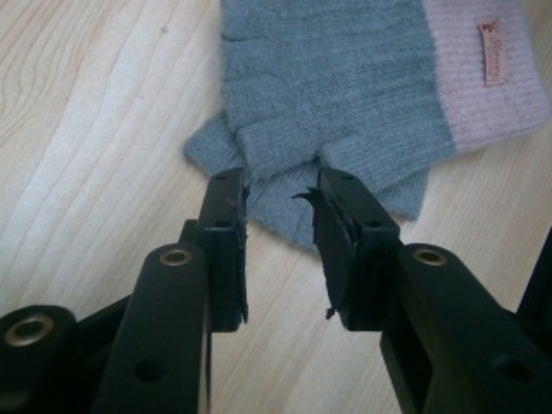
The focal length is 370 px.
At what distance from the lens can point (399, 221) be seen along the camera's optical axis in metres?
0.195

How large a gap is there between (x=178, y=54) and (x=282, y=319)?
14.6cm

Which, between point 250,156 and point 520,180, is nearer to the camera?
point 250,156

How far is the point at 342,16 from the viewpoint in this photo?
0.188 metres

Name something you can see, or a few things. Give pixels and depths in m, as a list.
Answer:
- pink cuff (483, 73): 0.185 m

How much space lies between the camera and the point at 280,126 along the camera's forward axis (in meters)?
0.179

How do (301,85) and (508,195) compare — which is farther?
(508,195)

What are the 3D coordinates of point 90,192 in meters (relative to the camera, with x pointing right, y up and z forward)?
(-0.088, 0.007, 0.172)

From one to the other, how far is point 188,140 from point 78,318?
9.6 cm

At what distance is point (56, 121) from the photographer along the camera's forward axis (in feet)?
0.578

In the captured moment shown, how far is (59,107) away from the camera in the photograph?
0.584ft

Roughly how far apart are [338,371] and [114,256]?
4.57 inches

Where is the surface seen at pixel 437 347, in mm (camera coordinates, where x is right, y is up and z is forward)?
(25, -22, 60)

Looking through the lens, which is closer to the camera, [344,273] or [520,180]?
[344,273]

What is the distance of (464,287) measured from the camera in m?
0.069

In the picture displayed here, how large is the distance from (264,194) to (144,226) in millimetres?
59

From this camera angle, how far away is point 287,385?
16.8 centimetres

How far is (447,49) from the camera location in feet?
0.600
